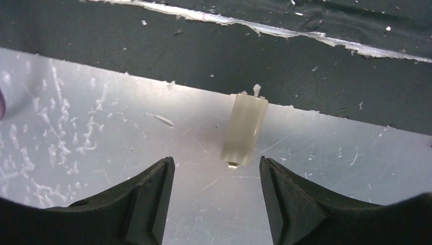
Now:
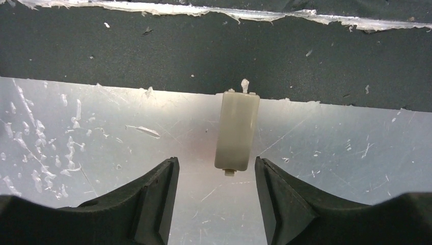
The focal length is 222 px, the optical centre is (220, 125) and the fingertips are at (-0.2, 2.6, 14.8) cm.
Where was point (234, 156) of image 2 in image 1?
[239, 152]
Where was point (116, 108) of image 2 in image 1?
[139, 96]
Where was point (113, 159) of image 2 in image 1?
[127, 142]
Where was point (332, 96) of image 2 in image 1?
[330, 108]
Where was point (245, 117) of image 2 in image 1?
[253, 118]
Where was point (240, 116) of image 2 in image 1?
[249, 116]
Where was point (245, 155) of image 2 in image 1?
[248, 152]
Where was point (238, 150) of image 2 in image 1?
[242, 147]
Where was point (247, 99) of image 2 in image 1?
[257, 102]
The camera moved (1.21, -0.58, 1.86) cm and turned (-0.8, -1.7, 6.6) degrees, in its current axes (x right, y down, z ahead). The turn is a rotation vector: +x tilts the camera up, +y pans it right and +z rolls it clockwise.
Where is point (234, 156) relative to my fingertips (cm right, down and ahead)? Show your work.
In image 1: (239, 152)
Lens distortion: small
Without the rotation = (239, 152) rotated by (0.8, 1.7, -6.6) degrees = (248, 146)
Parallax in x = 248 − 234 = 14 px
Pixels from centre = 248 − 220 = 28 px
Depth = (focal length × move right − pixels from centre × move ahead) ÷ parallax = (222 × 1.21 − 28 × 1.86) ÷ 14 = (268.62 − 52.08) ÷ 14 = 216.54 ÷ 14 = 15.5 cm
Right of the camera = (x − centre x) × depth ÷ focal length = (234 − 220) × 15.5 ÷ 222 = 1.0 cm
Down from the camera = (y − centre y) × depth ÷ focal length = (156 − 125) × 15.5 ÷ 222 = 2.2 cm
From the fingertips = (right, down, depth) − fingertips = (1.0, 2.2, 15.5) − (-0.2, 2.6, 14.8) = (1.2, -0.4, 0.7) cm
Would the fingertips close on that exact spot? maybe
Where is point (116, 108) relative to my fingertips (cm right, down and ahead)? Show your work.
In image 1: (139, 96)
Lens distortion: small
Without the rotation = (139, 96) rotated by (0.8, 1.7, -6.6) degrees = (143, 102)
Parallax in x = 143 − 116 = 27 px
Pixels from centre = 143 − 220 = -77 px
Depth = (focal length × move right − pixels from centre × move ahead) ÷ parallax = (222 × 1.21 − (-77) × 1.86) ÷ 27 = (268.62 − (-143.22)) ÷ 27 = 411.84 ÷ 27 = 15.3 cm
Right of the camera = (x − centre x) × depth ÷ focal length = (116 − 220) × 15.3 ÷ 222 = -7.2 cm
Down from the camera = (y − centre y) × depth ÷ focal length = (108 − 125) × 15.3 ÷ 222 = -1.2 cm
From the fingertips = (right, down, depth) − fingertips = (-7.2, -1.2, 15.3) − (-0.2, 2.6, 14.8) = (-7.0, -3.8, 0.5) cm
Would the fingertips close on that exact spot? no
